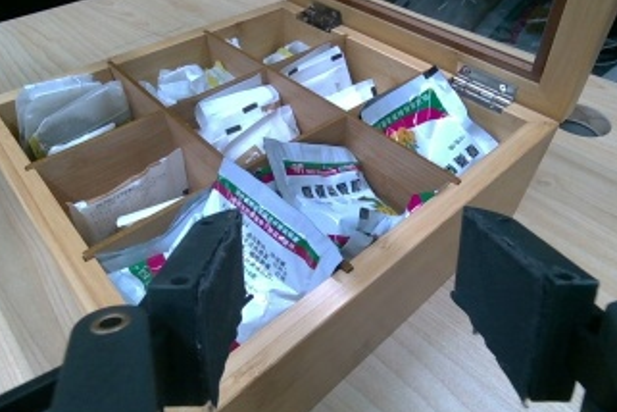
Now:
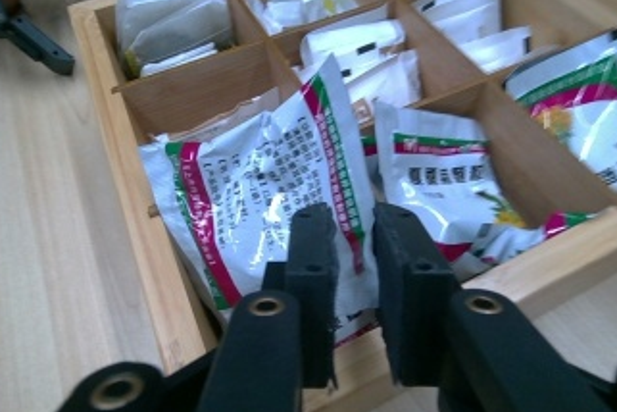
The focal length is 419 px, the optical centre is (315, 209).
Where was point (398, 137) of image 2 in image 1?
[287, 163]
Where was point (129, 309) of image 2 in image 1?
hidden
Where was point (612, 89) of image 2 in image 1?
[436, 111]
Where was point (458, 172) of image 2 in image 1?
[341, 187]
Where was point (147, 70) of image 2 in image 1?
[54, 151]
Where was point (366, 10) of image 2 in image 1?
[244, 79]
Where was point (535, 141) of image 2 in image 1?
[393, 153]
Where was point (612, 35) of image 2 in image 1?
[424, 75]
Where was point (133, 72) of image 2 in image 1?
[37, 157]
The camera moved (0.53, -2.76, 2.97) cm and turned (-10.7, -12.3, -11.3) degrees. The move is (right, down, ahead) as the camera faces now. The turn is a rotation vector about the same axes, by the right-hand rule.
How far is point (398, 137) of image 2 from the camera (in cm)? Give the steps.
In image 1: (287, 163)
Lens distortion: small
Without the rotation = (287, 163) rotated by (10.7, 12.3, 11.3) degrees = (396, 85)
Disparity in y = 85 - 137 = -52 px
Pixels from centre = 85 - 209 = -124 px
Depth = (focal length * move down - pixels from centre * move ahead) / disparity = (419 * (-2.76) - (-124) * 2.97) / (-52) = (-1156.44 - (-368.28)) / (-52) = -788.16 / (-52) = 15.2 cm
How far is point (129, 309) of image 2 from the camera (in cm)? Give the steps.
In image 1: hidden, so can't triangulate
Depth ≈ 20.2 cm
